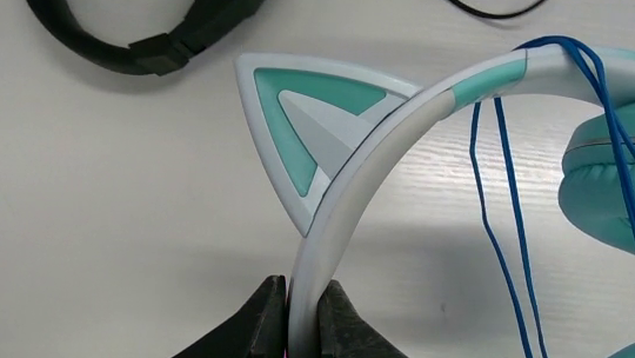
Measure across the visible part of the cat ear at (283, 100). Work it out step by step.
True span ≈ 4.3 cm
Endpoints: (236, 63), (351, 153)
Span in the image = √((351 − 236)² + (153 − 63)²) = 146 px
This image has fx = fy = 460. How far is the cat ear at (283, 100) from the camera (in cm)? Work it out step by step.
Depth = focal length × true span ÷ span in the image = 460 × 4.3 ÷ 146 = 13.5 cm
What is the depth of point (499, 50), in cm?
29.9
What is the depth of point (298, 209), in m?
0.129
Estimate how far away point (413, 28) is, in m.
0.304
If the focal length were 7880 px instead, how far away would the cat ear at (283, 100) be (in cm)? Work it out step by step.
Depth = focal length × true span ÷ span in the image = 7880 × 4.3 ÷ 146 = 232.1 cm
